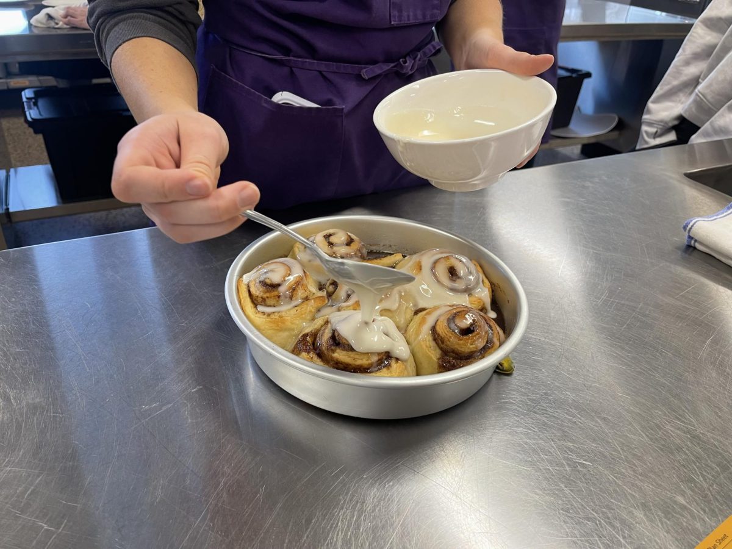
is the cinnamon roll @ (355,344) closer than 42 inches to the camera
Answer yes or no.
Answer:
Yes.
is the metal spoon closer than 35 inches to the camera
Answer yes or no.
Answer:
Yes.
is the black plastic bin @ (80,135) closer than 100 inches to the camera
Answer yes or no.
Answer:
Yes.
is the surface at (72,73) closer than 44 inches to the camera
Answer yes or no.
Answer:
No.
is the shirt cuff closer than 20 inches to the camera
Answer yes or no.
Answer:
No.
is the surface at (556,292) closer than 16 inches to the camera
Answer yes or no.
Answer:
No.
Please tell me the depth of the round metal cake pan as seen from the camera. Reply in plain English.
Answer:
22 inches or so.
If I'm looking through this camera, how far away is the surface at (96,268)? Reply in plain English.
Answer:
Looks like 30 inches.
